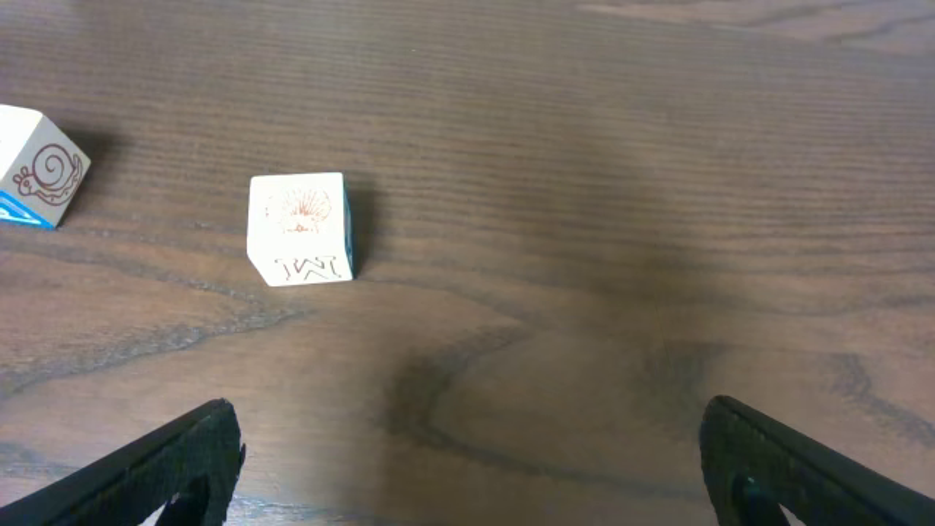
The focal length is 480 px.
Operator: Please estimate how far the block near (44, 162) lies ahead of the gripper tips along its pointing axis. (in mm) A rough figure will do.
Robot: Approx. 86 millimetres
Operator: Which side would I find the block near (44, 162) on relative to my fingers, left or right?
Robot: Left
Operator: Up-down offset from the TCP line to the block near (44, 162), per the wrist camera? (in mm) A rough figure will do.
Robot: Up: 35 millimetres
